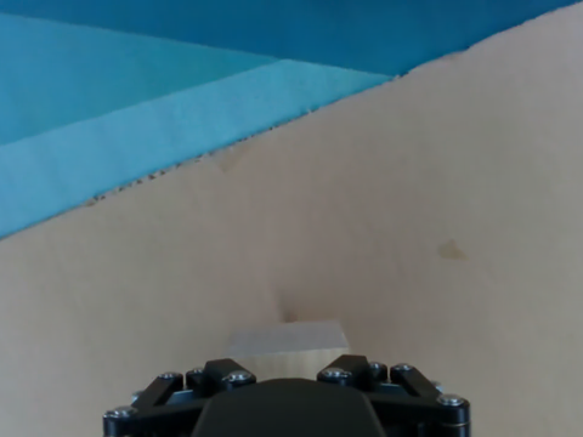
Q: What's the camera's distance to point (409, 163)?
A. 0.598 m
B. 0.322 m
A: B. 0.322 m
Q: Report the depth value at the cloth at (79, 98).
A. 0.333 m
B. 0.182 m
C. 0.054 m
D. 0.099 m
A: A. 0.333 m
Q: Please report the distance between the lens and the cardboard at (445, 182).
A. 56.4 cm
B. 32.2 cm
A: B. 32.2 cm
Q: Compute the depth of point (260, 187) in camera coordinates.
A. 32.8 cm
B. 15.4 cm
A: A. 32.8 cm
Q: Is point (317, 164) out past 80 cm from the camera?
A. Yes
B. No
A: B. No
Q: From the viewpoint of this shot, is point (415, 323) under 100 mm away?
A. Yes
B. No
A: B. No
